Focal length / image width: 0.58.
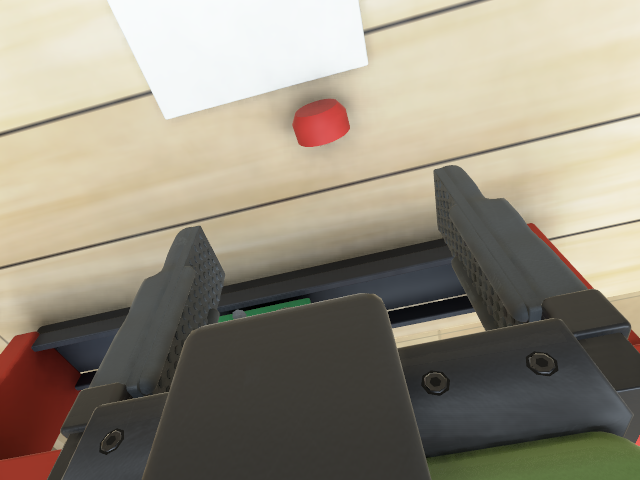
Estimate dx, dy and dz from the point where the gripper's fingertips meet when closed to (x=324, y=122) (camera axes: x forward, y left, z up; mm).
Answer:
(70, -2, 65)

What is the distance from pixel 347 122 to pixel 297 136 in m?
0.033

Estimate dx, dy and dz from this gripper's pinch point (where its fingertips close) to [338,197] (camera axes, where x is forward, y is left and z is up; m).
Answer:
(0.141, -0.014, 0.028)

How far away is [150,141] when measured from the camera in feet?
0.872

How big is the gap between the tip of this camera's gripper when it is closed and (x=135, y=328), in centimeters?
7.9

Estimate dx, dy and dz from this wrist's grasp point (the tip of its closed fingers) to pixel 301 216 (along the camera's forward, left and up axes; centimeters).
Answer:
(15.0, 1.6, 1.3)

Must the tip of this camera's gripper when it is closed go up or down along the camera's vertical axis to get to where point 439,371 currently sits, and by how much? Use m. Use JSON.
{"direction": "down", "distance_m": 0.029}

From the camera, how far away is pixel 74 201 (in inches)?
11.43

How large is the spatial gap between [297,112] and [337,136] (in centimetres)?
3.2

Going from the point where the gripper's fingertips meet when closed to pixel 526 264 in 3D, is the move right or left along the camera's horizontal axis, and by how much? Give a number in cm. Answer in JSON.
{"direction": "right", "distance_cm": 5.1}

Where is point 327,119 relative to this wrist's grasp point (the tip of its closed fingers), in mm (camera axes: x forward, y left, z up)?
(71, -4, 67)

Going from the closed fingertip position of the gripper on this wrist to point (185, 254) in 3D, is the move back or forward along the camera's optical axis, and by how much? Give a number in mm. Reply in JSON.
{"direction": "back", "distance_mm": 19}

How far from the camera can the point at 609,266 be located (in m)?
0.357

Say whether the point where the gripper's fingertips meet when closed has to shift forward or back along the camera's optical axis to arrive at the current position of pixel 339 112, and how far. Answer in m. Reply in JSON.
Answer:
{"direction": "forward", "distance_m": 0.074}

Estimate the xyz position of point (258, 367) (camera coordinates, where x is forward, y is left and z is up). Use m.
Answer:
(0.049, 0.008, -0.017)

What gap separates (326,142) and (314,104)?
0.100ft

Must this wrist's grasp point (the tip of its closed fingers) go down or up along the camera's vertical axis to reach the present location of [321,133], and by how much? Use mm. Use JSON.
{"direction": "up", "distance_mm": 59}

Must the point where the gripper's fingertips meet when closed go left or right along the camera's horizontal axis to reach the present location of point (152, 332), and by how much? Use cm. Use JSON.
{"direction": "left", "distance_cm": 4.9}

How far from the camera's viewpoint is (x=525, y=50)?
0.243 meters

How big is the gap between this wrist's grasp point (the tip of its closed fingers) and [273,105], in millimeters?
133
